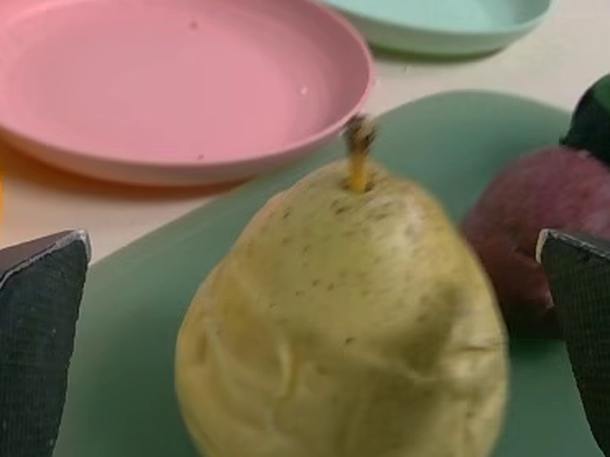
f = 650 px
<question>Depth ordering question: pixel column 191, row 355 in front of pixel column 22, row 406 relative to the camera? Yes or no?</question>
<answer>No</answer>
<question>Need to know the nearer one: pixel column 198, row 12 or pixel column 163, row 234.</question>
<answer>Pixel column 163, row 234, by the look of it.</answer>
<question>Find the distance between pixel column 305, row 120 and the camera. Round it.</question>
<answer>11 in from the camera.</answer>
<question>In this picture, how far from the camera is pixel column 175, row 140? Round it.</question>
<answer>Estimated at 11 in.</answer>
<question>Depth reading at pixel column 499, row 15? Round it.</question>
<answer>Close to 17 in.</answer>
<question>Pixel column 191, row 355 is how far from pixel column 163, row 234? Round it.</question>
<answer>Straight line: 4 in.</answer>
